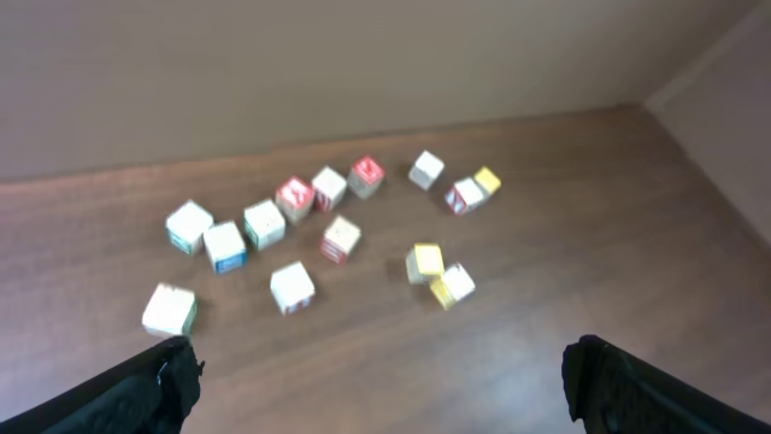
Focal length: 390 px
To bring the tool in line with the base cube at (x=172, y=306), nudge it left.
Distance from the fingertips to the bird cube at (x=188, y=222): 0.322 m.
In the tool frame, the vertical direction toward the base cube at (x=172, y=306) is down.
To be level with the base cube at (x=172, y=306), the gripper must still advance 0.183 m.
